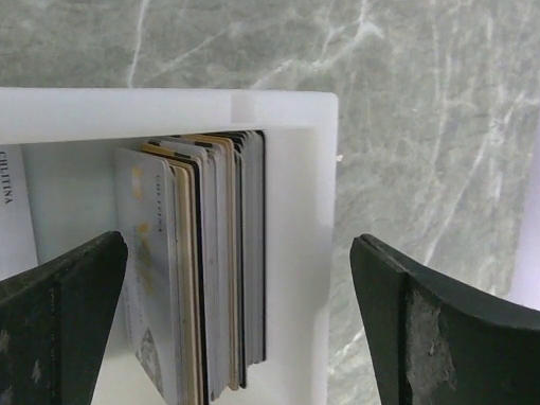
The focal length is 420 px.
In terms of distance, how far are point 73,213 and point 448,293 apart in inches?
5.26

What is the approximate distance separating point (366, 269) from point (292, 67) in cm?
12.1

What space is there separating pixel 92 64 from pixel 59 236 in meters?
0.067

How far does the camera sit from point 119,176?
160mm

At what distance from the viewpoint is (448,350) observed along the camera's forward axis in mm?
78

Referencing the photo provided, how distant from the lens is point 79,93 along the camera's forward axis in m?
0.083

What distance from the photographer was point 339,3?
22.1cm

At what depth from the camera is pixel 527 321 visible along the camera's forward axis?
2.55 inches

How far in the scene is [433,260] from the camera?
327mm

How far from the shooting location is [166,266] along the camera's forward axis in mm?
131

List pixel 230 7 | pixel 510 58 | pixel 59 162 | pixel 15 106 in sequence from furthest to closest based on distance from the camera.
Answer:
pixel 510 58
pixel 230 7
pixel 59 162
pixel 15 106

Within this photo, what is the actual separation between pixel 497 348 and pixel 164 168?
9.5 centimetres

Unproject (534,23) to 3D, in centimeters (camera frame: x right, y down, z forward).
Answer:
(22.7, -15.4, 36.0)

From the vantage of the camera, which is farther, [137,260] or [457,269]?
[457,269]

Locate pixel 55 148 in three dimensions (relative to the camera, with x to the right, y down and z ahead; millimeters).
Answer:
(-79, -20, 150)

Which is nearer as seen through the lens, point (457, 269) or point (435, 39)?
point (435, 39)

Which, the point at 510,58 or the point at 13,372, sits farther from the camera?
the point at 510,58

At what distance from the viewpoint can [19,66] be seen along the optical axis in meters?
0.138

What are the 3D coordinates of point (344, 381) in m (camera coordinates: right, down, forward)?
(0.050, 0.120, 0.285)

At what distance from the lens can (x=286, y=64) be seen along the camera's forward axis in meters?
0.207

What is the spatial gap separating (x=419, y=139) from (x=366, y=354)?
153 mm

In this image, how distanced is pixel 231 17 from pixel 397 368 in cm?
15.5

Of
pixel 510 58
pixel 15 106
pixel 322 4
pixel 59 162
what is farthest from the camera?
pixel 510 58
